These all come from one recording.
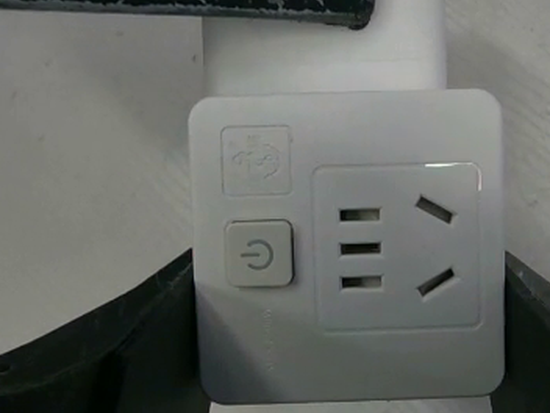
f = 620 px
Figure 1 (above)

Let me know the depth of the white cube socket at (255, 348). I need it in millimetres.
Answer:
From the lens, the white cube socket at (255, 348) is about 117 mm away.
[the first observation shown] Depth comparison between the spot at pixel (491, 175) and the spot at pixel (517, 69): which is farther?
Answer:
Ranking the spot at pixel (491, 175) and the spot at pixel (517, 69) by depth, the farther comes out as the spot at pixel (517, 69).
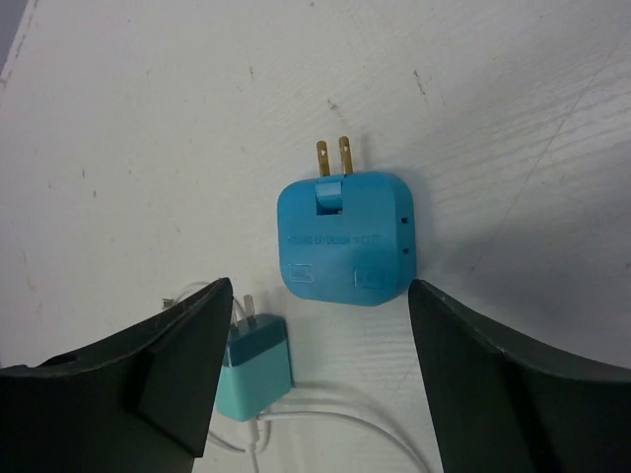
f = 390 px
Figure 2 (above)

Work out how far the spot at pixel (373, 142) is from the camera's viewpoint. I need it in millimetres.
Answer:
Seen from the camera, the spot at pixel (373, 142) lies at a depth of 170 mm.
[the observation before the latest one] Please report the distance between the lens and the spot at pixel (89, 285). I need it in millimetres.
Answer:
Measured from the camera, the spot at pixel (89, 285) is 260 mm away.
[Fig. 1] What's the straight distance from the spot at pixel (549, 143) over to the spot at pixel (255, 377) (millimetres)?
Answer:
A string stretched from the spot at pixel (549, 143) to the spot at pixel (255, 377) would measure 132 mm.
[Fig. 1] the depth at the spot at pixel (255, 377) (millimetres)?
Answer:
Seen from the camera, the spot at pixel (255, 377) lies at a depth of 118 mm.
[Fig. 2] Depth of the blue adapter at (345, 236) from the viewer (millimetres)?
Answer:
The blue adapter at (345, 236) appears at a camera distance of 167 mm.
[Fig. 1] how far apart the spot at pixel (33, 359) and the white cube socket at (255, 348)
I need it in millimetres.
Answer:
Between the spot at pixel (33, 359) and the white cube socket at (255, 348), the distance is 43 mm.
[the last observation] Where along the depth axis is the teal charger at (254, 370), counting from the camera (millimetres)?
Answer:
The teal charger at (254, 370) is at a depth of 201 mm.
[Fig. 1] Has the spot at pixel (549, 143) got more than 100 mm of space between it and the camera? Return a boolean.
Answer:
True
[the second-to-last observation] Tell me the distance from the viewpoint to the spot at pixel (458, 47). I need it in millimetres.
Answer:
Relative to the camera, the spot at pixel (458, 47) sits at a depth of 206 mm.
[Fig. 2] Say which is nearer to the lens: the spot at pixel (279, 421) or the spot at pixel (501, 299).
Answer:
Checking the spot at pixel (279, 421) against the spot at pixel (501, 299), the one with less depth is the spot at pixel (501, 299).
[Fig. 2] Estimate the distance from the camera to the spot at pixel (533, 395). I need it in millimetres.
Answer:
The camera sees the spot at pixel (533, 395) at a depth of 61 mm.
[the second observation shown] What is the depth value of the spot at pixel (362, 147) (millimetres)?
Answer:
The spot at pixel (362, 147) is at a depth of 173 mm.
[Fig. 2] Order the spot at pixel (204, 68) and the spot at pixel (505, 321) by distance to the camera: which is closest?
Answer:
Measured from the camera, the closer of the spot at pixel (204, 68) and the spot at pixel (505, 321) is the spot at pixel (505, 321).
